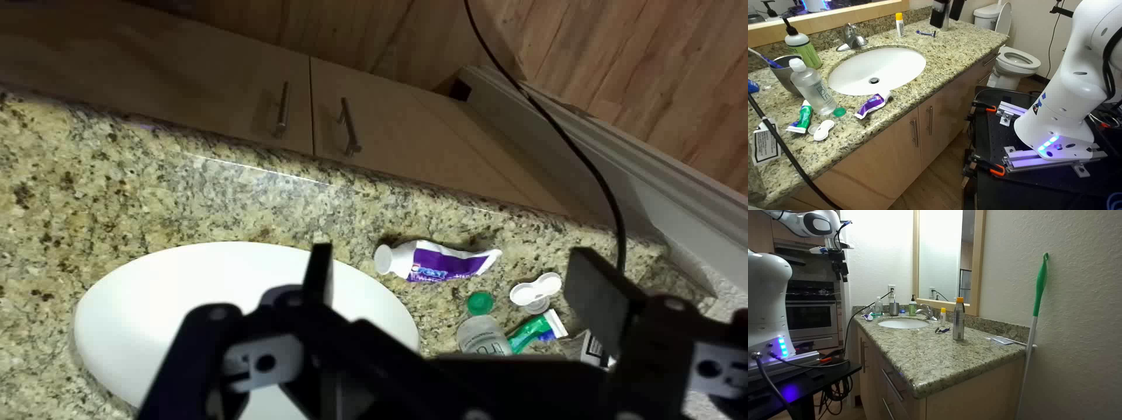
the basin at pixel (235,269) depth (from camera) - 46.2 centimetres
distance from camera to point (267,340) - 11.1 centimetres
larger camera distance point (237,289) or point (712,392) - point (237,289)
